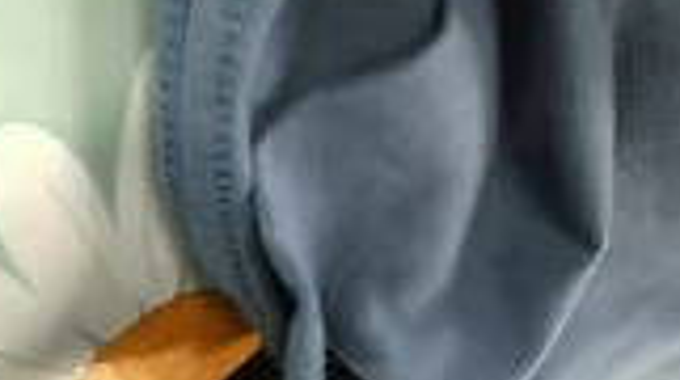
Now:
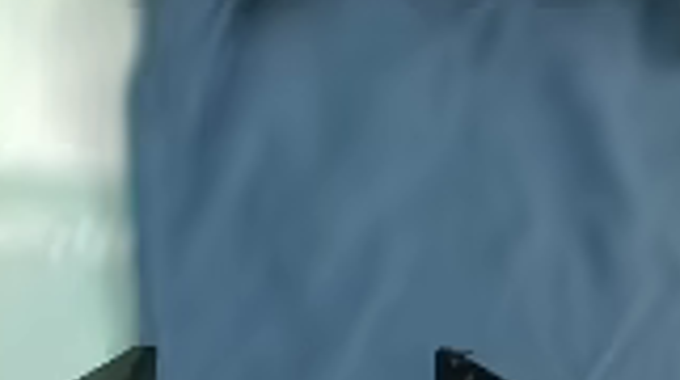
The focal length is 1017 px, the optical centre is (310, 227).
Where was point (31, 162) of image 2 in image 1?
out of view
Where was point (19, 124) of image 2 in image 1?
out of view
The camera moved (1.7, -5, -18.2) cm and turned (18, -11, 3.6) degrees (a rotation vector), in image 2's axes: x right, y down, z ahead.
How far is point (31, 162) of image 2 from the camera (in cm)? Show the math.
Match in image 1: out of view, so can't triangulate
Depth ≈ 24.8 cm
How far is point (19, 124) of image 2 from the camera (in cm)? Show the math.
Match in image 1: out of view, so can't triangulate
Depth ≈ 24.4 cm
